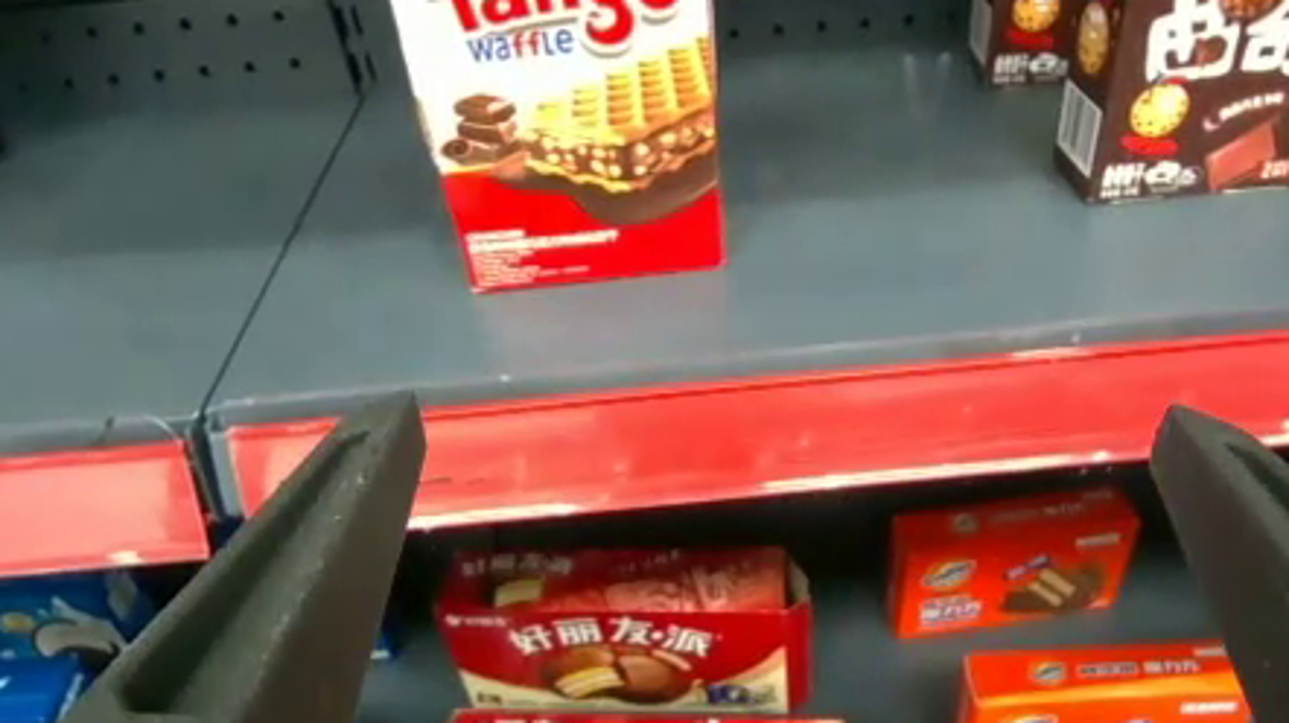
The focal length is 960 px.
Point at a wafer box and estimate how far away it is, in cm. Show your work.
Position in the image: (552, 21)
Opposite edges: (421, 113), (715, 92)
Apparent size = √((715 − 421)² + (113 − 92)²) = 295 px
Physical size ≈ 9.7 cm
Depth = focal length × physical size / apparent size = 960 × 9.7 / 295 = 31.6 cm
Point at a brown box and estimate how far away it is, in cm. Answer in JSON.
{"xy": [1220, 16], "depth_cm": 34.3}
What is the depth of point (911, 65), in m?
0.506
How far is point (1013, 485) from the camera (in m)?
0.691
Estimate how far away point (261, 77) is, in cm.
51.2
